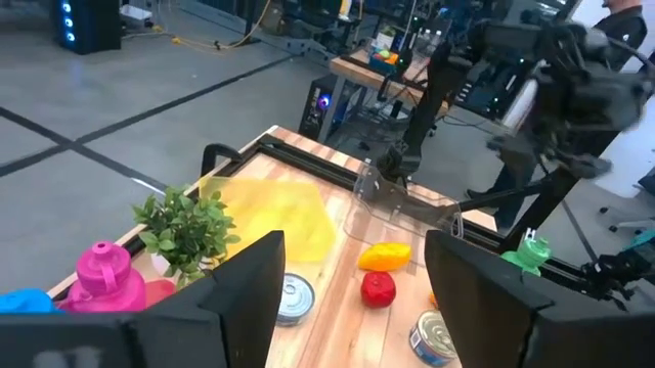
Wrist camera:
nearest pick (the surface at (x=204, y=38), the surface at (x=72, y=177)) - the surface at (x=72, y=177)
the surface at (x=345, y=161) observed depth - 1.05 m
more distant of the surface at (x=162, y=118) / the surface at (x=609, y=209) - the surface at (x=609, y=209)
